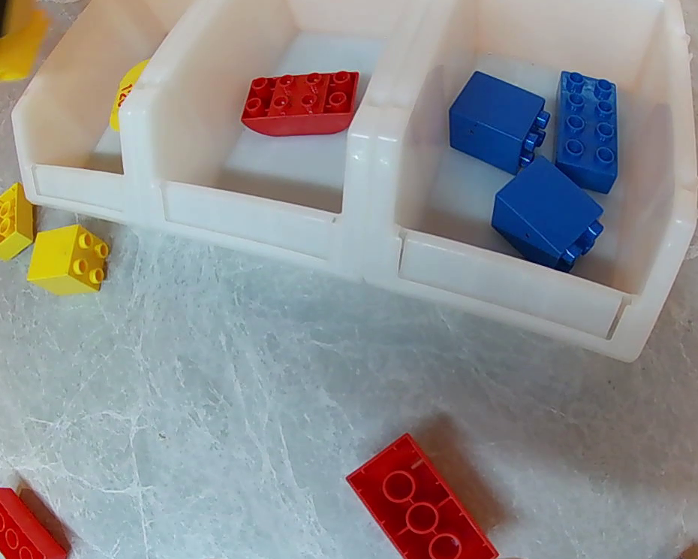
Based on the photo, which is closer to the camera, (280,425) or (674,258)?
(674,258)

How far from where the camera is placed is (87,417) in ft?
0.83

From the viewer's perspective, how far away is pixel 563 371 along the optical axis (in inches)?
8.28

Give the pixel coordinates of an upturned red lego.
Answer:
[420, 524]

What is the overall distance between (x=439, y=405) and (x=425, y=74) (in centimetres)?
14.0

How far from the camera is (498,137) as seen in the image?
22.4cm

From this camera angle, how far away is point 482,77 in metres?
0.23

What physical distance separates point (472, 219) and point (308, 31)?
176 millimetres

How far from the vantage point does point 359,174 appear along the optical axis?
18.8 centimetres

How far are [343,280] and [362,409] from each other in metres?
0.06

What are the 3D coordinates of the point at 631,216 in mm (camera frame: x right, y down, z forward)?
(131, -31, 207)

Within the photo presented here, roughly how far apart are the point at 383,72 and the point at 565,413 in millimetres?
164

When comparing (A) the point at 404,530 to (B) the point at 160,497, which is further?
(B) the point at 160,497

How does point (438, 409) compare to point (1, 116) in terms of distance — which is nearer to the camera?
point (438, 409)

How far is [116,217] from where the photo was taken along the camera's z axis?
10.01 inches

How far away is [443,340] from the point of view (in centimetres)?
22.7

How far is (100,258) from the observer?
0.903 feet

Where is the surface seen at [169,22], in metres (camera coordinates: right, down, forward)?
(-0.138, -0.202, 0.333)
